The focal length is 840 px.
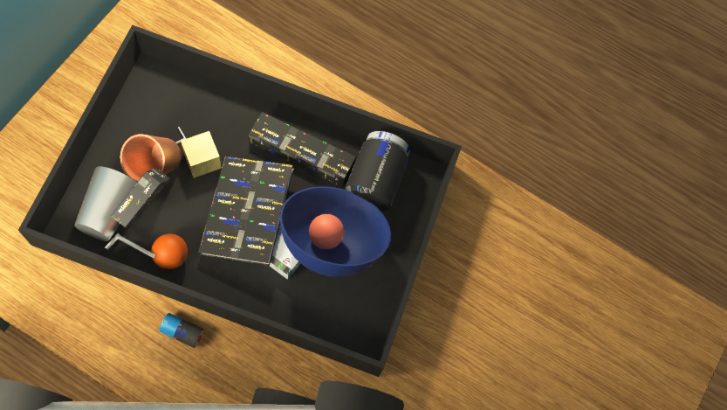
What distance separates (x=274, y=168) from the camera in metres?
1.40

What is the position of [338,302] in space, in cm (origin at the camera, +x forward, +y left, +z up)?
(137.7, 4.1, -15.9)

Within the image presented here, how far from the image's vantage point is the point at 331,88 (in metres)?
1.52

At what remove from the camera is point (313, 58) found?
2255mm

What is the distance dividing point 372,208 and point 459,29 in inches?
43.49

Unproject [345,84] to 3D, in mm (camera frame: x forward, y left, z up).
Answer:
(1526, 33, 218)

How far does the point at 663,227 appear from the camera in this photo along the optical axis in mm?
2171

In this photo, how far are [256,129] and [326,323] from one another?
35.1 cm

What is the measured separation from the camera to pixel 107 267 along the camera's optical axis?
1.31 metres

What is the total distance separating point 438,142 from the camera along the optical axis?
1418 millimetres

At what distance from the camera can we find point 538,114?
2258 mm

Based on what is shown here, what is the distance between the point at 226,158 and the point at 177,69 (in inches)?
8.17

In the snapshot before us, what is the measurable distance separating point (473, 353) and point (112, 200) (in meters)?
0.63

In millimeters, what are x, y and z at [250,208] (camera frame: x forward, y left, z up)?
(1380, 184, -6)

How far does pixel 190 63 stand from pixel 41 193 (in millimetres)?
343

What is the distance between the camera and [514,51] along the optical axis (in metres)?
2.32

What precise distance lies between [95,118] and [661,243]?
1.45 meters

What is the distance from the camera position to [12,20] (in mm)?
1316
